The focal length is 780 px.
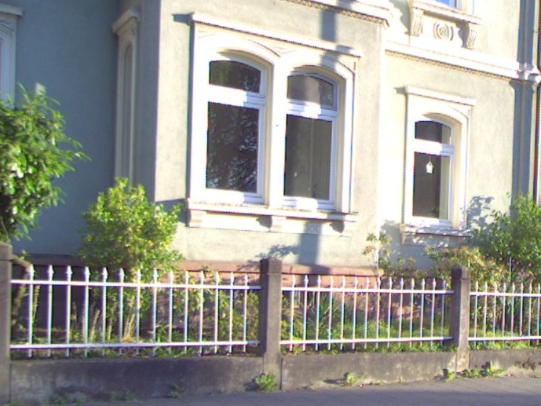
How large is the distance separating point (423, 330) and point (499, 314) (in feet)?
4.81

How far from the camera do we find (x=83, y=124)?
443 inches

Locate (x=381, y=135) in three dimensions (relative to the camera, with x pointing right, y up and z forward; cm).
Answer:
(192, 111, 1340)

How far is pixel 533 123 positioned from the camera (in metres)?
14.8

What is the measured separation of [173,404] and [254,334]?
1.65 metres

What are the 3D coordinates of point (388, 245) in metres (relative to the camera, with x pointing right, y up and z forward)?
(2.04, -0.70, 13.37)

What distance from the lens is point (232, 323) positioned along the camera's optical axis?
8764 mm

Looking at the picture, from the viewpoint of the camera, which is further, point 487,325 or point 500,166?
point 500,166

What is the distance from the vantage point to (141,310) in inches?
333

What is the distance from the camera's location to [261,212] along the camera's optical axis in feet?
35.8

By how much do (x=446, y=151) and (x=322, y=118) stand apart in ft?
8.54

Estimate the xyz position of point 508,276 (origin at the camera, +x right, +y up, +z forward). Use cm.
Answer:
(367, -107, 1164)

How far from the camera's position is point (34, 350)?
776 centimetres

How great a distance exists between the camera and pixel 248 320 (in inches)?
340

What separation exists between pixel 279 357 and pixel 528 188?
8.36 metres

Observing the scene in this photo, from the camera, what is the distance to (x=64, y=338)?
8500 mm

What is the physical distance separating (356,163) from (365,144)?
1.01 ft

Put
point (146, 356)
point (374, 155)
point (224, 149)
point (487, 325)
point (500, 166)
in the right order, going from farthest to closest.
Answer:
point (224, 149) > point (500, 166) > point (374, 155) > point (487, 325) > point (146, 356)

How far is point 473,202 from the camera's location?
46.6 ft

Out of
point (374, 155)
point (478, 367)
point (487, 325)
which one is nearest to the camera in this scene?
point (478, 367)

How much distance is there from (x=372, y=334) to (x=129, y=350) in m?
2.87

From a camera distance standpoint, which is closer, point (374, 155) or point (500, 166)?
point (374, 155)

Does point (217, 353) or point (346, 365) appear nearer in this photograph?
point (217, 353)
